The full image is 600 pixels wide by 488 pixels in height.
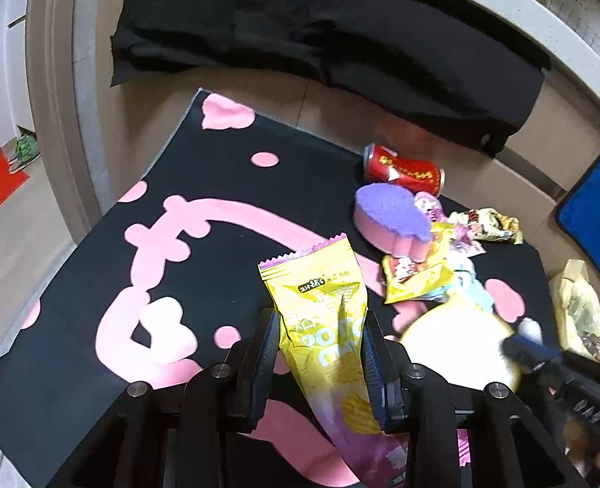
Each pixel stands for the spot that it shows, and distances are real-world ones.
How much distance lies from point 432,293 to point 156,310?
24.2 cm

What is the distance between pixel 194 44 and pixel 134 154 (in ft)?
1.05

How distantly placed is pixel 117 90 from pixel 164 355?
552 mm

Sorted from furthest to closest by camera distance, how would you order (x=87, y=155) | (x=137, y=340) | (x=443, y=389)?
1. (x=87, y=155)
2. (x=137, y=340)
3. (x=443, y=389)

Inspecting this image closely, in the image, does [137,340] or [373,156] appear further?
[373,156]

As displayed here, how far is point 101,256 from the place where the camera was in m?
0.22

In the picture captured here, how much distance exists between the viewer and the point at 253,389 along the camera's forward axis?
0.07 metres

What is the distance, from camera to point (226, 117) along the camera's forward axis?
39.4cm

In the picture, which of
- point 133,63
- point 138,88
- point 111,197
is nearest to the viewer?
point 133,63

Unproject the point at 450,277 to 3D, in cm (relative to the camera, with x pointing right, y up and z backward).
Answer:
(12.4, -2.8, -20.9)

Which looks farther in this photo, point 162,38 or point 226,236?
point 162,38

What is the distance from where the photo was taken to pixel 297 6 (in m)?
0.25

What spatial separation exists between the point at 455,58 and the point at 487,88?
5.1cm

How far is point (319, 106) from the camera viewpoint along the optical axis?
0.37 metres

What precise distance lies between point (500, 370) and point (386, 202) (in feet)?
0.64

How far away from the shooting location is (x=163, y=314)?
20.2 centimetres

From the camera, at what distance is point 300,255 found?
13.2 cm

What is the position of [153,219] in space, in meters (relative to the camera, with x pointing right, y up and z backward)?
(-0.149, 0.024, -0.259)

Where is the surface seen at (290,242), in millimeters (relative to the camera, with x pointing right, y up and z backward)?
(-10, 2, -275)

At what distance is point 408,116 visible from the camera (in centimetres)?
30.0

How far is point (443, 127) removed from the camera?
0.30 metres

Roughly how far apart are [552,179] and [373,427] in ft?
1.46

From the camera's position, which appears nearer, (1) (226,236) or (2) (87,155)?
(1) (226,236)
